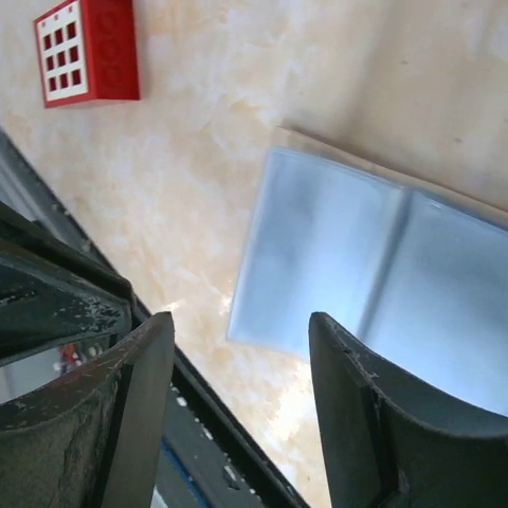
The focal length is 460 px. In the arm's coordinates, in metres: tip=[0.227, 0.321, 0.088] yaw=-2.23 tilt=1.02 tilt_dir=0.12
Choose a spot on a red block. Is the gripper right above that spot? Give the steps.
Red block: pixel (86, 29)
Spot straight below the gripper: (362, 283)
Error right in the picture ≈ -0.188 m
Error up in the picture ≈ 0.129 m
Picture right, in the arm's axes = (cos(yaw), sin(yaw)) = (cos(-2.23), sin(-2.23)) = (-0.612, -0.790)
Picture up, in the arm's axes = (-sin(yaw), cos(yaw)) = (0.790, -0.612)
Move = error right · picture right + error up · picture up = -0.188 · (-0.612, -0.790) + 0.129 · (0.790, -0.612) = (0.217, 0.070) m
New position = tip + move = (0.227, 0.321) + (0.217, 0.070) = (0.444, 0.391) m
Length of the move = √(0.217² + 0.070²) = 0.228 m
Lined up (within 0.02 m)? 0.228 ≥ 0.02, so no
